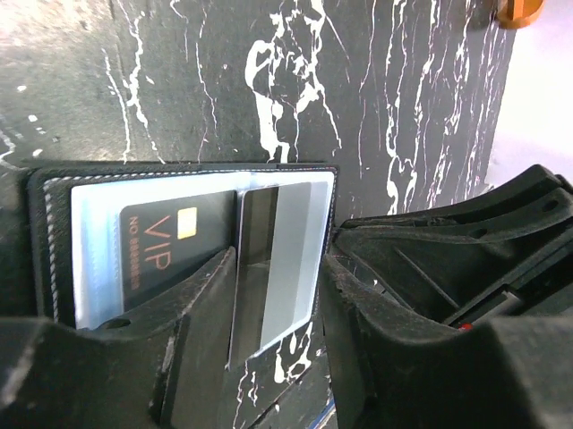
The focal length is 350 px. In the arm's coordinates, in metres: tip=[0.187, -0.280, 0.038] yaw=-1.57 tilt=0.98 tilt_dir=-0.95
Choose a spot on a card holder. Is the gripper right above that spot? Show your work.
Card holder: pixel (50, 185)
Where the gripper would land: (248, 250)
Error right in the picture ~ -0.070 m
Error up in the picture ~ 0.045 m
Picture right, in the arm's axes = (cos(yaw), sin(yaw)) = (cos(-1.57), sin(-1.57)) = (0.001, -1.000)
Picture up, in the arm's axes = (-sin(yaw), cos(yaw)) = (1.000, 0.001)
Move = error right * picture right + error up * picture up = -0.070 * (0.001, -1.000) + 0.045 * (1.000, 0.001) = (0.045, 0.070) m
Goal = tip + move = (0.187, -0.280) + (0.045, 0.070) = (0.232, -0.210) m
Distance to move = sqrt(0.045**2 + 0.070**2) = 0.083 m
Lined up (within 0.02 m)? 0.083 >= 0.02, so no
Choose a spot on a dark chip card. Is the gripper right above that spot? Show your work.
Dark chip card: pixel (172, 236)
Where the gripper would land: (248, 250)
Error right in the picture ~ -0.037 m
Error up in the picture ~ 0.019 m
Picture right, in the arm's axes = (cos(yaw), sin(yaw)) = (cos(-1.57), sin(-1.57)) = (0.001, -1.000)
Picture up, in the arm's axes = (-sin(yaw), cos(yaw)) = (1.000, 0.001)
Move = error right * picture right + error up * picture up = -0.037 * (0.001, -1.000) + 0.019 * (1.000, 0.001) = (0.019, 0.037) m
Goal = tip + move = (0.187, -0.280) + (0.019, 0.037) = (0.206, -0.243) m
Distance to move = sqrt(0.019**2 + 0.037**2) = 0.042 m
Lined up (within 0.02 m)? 0.042 >= 0.02, so no
